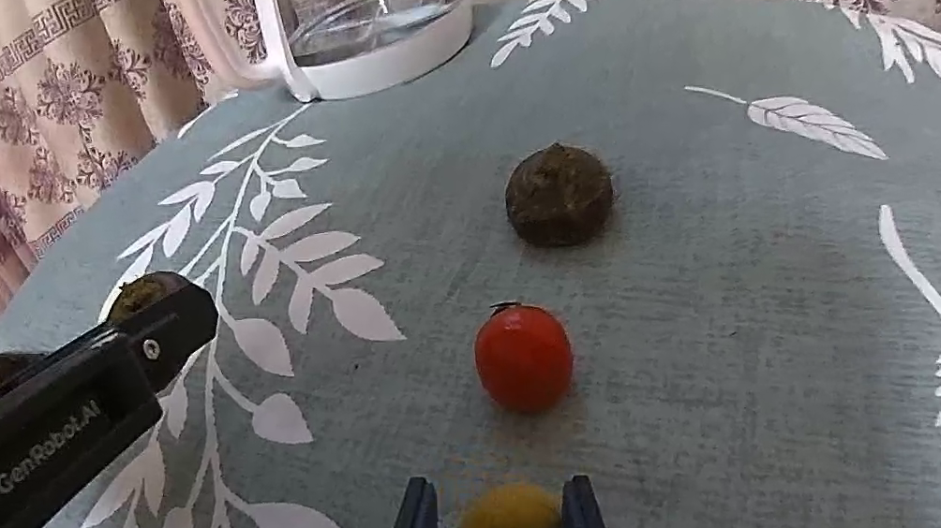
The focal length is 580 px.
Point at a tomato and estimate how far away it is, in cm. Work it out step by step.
Position in the image: (522, 352)
Opposite edges: (523, 305), (523, 412)
Span in the image = 412 - 305 = 107 px
Real span ≈ 3.0 cm
Distance = focal length × real span / span in the image = 580 × 3.0 / 107 = 16.3 cm
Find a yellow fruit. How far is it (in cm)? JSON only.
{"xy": [512, 525], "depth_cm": 12.0}
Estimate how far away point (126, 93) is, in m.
0.660
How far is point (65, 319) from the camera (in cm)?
25.9
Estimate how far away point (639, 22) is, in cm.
34.9
